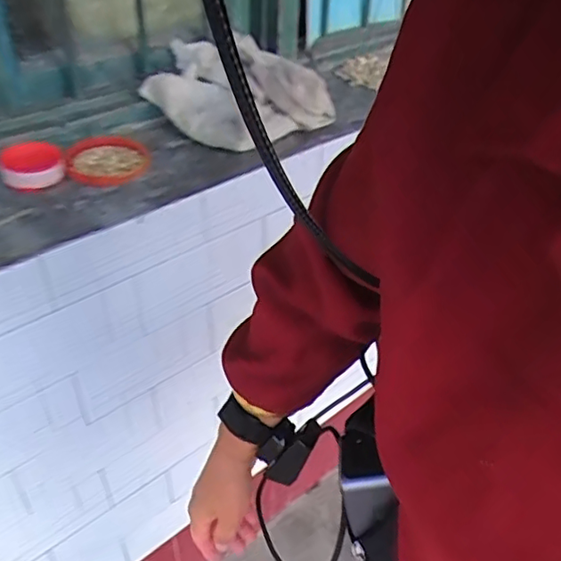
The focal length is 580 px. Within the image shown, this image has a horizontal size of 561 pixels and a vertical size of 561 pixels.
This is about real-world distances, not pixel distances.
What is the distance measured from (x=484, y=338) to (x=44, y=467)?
0.678m

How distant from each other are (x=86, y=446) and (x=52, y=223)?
0.328 meters

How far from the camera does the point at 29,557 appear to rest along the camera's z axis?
806 millimetres

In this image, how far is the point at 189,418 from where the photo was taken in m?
0.898

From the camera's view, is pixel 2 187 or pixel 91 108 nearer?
pixel 2 187

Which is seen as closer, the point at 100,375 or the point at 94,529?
the point at 100,375

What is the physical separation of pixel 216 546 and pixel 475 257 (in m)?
0.474

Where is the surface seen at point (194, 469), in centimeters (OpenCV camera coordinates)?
(-14.6, 32.2, 98.5)

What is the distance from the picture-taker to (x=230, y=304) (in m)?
0.829

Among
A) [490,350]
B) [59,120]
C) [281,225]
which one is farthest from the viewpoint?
[281,225]

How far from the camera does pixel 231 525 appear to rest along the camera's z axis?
571mm

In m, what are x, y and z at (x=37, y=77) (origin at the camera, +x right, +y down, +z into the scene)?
(-0.298, -0.248, 0.709)

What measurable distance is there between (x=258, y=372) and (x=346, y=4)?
0.781 meters

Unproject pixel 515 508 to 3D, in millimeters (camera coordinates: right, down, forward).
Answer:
(85, 83, 210)

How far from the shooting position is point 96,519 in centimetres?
86.5

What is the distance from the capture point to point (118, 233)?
63.2cm

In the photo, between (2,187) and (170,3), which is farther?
(170,3)

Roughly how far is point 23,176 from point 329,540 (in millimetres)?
1042

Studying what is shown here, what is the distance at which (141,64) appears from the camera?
813 millimetres

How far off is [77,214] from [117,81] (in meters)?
0.255

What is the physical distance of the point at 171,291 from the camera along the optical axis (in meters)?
0.739

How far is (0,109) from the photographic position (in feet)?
2.258

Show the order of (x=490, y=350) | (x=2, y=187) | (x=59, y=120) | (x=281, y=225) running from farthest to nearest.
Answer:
1. (x=281, y=225)
2. (x=59, y=120)
3. (x=2, y=187)
4. (x=490, y=350)
